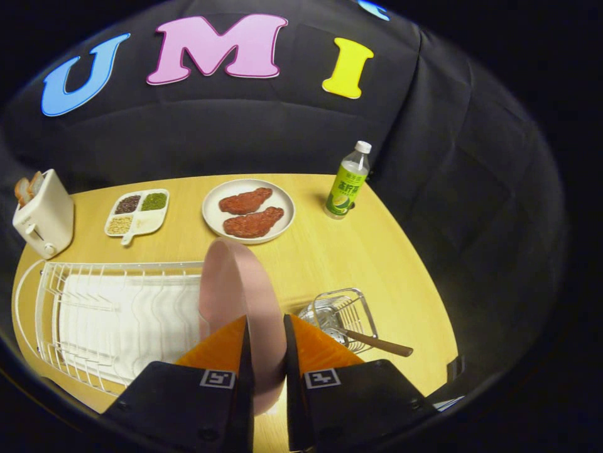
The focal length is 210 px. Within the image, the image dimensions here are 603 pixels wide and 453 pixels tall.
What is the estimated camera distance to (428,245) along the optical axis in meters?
0.847

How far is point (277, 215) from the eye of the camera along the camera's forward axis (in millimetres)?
429

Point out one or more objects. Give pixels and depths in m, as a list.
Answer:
- wooden table [367, 251]: 0.435 m
- dish rack [115, 314]: 0.193 m

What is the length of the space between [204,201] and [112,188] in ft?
1.110

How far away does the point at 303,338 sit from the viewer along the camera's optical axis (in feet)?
0.334

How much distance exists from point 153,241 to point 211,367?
14.37 inches

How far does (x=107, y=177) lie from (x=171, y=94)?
1.153 feet

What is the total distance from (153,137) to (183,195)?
0.217m

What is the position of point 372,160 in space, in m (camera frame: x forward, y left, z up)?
(0.848, -0.326, 0.340)

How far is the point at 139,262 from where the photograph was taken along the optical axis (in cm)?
28.6

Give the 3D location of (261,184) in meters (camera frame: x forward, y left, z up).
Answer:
(0.488, 0.095, 0.120)

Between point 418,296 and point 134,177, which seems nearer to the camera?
point 418,296

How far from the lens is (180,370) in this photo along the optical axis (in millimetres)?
51

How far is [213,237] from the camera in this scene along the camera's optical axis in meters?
0.373

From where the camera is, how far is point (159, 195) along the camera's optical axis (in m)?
0.402

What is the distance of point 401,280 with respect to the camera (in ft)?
1.310

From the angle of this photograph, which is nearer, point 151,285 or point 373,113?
point 151,285

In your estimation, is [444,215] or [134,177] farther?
[444,215]
